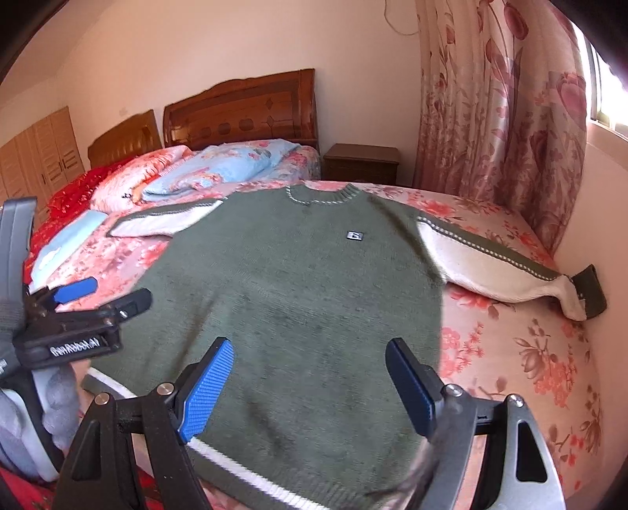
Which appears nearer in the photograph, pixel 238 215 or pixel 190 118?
pixel 238 215

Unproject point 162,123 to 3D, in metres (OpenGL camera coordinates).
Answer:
(-1.490, 1.523, -1.758)

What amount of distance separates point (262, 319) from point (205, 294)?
91 millimetres

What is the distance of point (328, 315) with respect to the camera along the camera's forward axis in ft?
0.81

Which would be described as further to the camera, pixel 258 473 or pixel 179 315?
pixel 179 315

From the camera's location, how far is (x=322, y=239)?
334 millimetres

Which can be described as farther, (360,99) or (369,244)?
(360,99)

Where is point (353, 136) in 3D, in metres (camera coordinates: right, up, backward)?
(0.330, 1.020, -1.563)

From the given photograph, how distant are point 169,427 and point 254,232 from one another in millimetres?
334

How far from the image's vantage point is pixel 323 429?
6.03 inches

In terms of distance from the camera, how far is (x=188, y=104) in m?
1.55

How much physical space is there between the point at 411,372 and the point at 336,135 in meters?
1.87

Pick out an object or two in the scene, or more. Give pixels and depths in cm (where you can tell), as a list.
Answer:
- floral bedspread (522,345)
- small green knit sweater (298,283): 28.4 cm

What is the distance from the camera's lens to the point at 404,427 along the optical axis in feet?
0.47

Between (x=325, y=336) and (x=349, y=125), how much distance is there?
1.75 metres

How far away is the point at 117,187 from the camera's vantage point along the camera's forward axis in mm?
975

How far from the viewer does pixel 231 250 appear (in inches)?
13.46

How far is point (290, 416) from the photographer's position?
0.541ft
